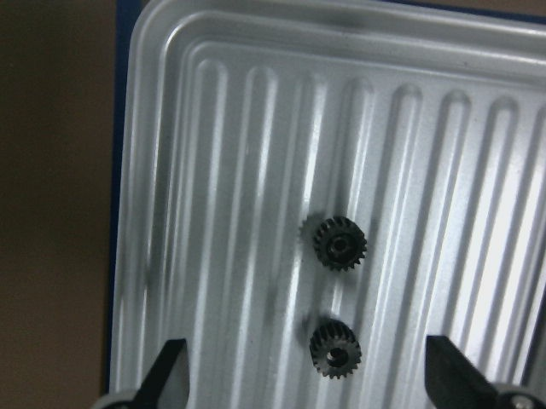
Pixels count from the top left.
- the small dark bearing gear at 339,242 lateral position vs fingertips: 15 mm right
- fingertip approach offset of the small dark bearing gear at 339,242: 9 mm
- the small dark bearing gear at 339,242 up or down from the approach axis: up
